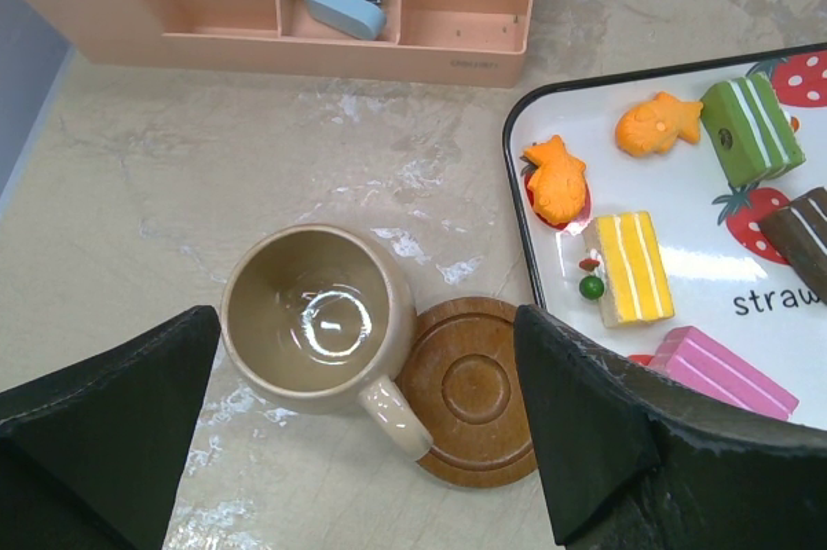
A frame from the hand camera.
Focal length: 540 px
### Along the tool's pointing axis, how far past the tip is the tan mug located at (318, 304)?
109 mm.

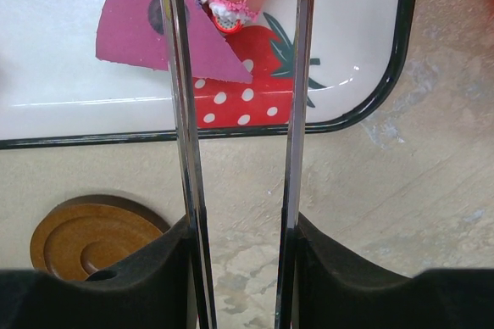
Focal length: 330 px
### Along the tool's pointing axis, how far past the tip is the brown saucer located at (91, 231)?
35 mm.

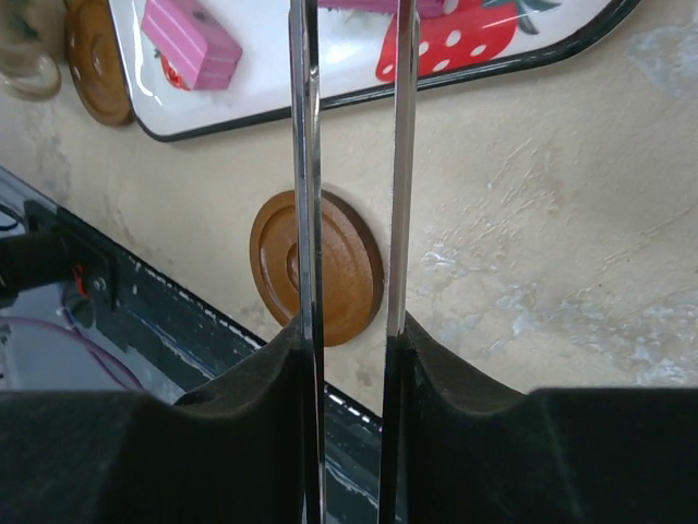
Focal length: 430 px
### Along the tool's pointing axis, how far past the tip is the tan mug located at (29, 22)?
294 mm.

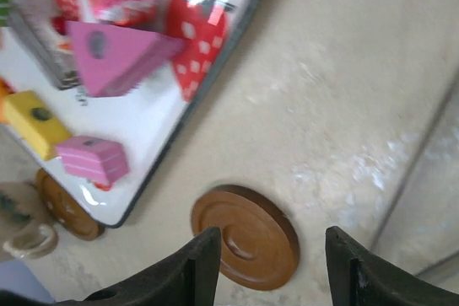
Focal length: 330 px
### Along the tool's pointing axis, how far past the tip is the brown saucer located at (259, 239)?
71 mm.

